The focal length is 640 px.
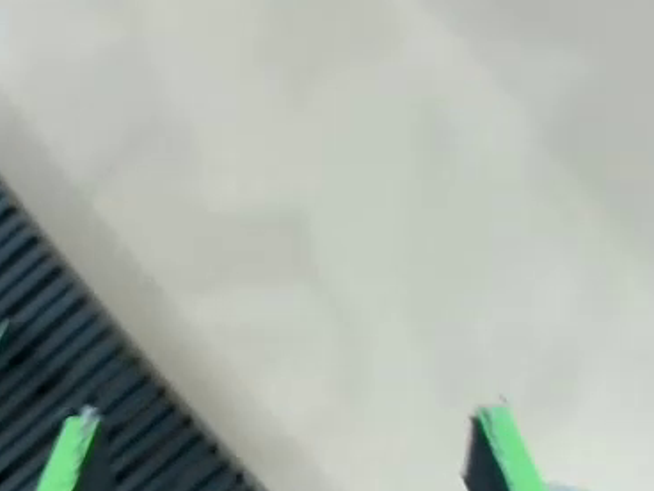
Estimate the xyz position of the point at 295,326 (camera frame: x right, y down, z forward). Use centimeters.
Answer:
(-1.3, 3.5, 28.0)

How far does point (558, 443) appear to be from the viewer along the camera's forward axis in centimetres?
30.3

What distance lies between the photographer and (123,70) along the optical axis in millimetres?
270

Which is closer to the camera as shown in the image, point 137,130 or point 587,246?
point 137,130

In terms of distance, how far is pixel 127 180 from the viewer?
26.9cm

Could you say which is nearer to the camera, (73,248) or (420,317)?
(73,248)

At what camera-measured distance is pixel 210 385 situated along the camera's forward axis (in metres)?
0.272

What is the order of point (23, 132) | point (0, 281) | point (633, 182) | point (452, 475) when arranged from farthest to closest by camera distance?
point (633, 182) > point (452, 475) > point (23, 132) > point (0, 281)

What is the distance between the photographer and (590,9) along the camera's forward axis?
316mm

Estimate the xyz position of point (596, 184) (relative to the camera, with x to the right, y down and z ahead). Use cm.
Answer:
(13.8, -3.1, 31.1)

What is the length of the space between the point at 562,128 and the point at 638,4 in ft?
0.327

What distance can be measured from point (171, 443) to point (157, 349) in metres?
0.042

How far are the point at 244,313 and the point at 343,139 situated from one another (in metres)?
0.089

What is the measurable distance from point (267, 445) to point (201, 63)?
173mm

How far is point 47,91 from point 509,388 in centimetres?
25.5

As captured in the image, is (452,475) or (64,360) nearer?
(64,360)

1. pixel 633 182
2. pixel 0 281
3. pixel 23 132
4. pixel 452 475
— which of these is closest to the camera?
pixel 0 281

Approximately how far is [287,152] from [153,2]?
0.093 meters

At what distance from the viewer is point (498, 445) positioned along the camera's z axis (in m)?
0.117

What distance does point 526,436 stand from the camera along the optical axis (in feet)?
0.983

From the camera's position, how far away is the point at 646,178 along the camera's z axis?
0.318m

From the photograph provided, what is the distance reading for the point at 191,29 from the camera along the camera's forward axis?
0.277 metres

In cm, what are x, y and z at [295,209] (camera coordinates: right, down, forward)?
(-1.4, -1.6, 28.2)
